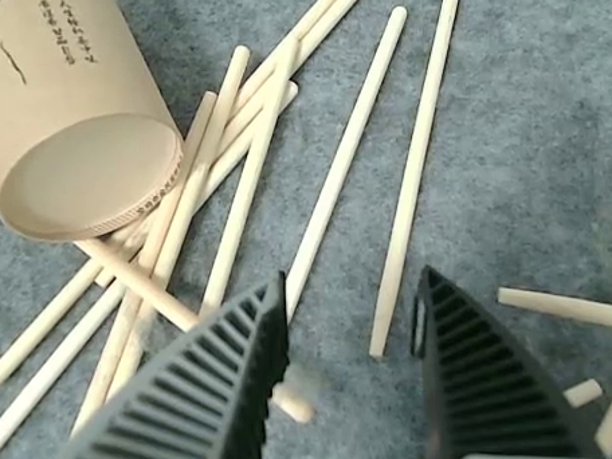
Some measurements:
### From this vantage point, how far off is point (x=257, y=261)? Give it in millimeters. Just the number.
195

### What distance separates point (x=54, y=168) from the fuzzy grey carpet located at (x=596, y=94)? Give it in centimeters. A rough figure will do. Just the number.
17

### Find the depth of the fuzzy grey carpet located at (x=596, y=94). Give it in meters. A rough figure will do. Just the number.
0.19

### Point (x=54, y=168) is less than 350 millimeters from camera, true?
Yes.

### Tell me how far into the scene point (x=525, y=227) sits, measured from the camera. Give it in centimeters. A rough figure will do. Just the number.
18

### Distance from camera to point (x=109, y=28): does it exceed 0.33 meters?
No.

